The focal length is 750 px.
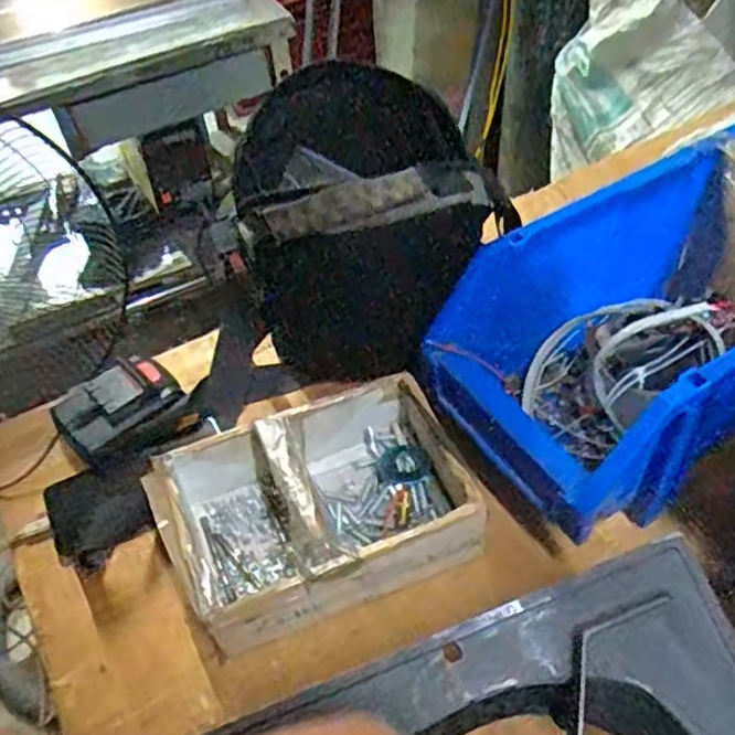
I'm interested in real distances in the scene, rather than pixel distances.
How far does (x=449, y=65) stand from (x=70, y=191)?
107.6 centimetres

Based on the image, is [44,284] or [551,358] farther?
[44,284]

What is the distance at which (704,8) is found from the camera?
123.0 cm

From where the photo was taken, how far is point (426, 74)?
1800mm

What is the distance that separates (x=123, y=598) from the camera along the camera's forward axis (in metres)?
0.59

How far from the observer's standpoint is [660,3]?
124.6 cm

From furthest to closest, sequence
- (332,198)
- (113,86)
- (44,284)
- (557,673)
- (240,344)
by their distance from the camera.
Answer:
(44,284) > (113,86) > (240,344) > (332,198) > (557,673)

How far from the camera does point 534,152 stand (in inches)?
67.49

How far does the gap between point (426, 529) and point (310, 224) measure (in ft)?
0.76

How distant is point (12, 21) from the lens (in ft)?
4.92

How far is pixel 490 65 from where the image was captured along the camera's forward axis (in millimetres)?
1638

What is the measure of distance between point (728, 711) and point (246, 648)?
323 mm

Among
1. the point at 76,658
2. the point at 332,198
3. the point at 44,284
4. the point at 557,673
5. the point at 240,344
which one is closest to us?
the point at 557,673

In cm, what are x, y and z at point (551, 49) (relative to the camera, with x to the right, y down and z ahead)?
(37.4, -64.8, 152.3)

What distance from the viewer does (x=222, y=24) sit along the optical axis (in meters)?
1.40

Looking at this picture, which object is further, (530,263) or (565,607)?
(530,263)

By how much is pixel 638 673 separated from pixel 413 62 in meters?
1.71

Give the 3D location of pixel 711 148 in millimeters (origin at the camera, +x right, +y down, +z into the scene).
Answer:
(297, -189, 646)

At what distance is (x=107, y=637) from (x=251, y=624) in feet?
0.42

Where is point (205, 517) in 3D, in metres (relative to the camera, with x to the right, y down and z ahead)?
(-0.137, 0.127, 0.636)

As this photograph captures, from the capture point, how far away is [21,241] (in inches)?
76.37

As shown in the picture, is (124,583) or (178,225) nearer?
(124,583)

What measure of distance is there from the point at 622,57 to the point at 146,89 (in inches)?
34.26
